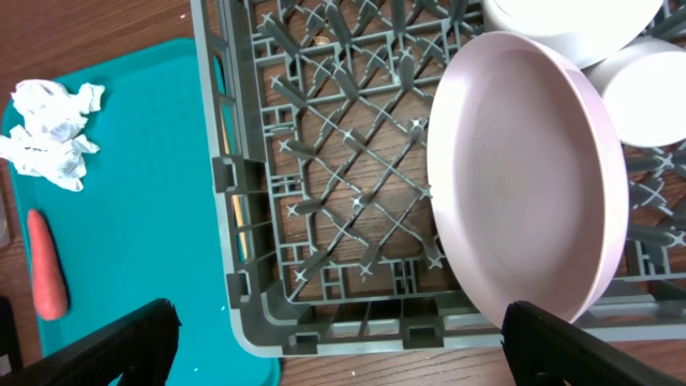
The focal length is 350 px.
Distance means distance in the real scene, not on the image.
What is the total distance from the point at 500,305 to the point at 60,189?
504 mm

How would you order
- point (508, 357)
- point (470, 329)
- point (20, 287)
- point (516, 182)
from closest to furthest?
point (508, 357) < point (516, 182) < point (470, 329) < point (20, 287)

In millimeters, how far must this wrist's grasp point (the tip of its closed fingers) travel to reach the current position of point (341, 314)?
261

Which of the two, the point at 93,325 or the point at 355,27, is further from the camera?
the point at 93,325

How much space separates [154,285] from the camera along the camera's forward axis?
1.329 feet

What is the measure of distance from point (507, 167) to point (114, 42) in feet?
1.498

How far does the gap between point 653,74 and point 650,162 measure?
11.6cm

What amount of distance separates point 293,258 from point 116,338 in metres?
0.298

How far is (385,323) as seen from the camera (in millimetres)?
290

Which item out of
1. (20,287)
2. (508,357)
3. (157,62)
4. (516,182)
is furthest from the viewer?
(20,287)

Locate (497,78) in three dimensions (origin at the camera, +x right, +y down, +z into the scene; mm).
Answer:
(102, -73, 223)

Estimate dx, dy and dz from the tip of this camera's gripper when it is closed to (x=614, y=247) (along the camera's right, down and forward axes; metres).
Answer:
(0.113, -0.012, 0.046)

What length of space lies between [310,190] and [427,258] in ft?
0.445

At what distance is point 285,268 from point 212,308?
10.5 cm

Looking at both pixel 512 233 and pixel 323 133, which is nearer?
pixel 512 233

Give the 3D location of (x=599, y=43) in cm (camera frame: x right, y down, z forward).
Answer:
(17.3, -9.9, 22.9)

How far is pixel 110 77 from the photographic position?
1.351 feet

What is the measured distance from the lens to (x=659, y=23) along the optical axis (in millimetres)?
290

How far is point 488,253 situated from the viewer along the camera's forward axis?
0.263 metres

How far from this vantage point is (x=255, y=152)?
1.121 feet

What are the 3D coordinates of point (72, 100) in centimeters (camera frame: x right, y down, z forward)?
(-31.1, -10.6, 39.9)

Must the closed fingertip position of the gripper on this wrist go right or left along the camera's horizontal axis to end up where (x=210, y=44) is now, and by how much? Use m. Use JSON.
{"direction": "left", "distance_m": 0.107}

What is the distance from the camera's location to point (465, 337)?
247mm

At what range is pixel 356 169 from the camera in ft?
1.175

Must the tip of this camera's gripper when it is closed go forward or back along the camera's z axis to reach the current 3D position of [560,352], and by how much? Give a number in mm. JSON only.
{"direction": "back", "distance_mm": 23}

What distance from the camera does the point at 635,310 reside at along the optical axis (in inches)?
9.92
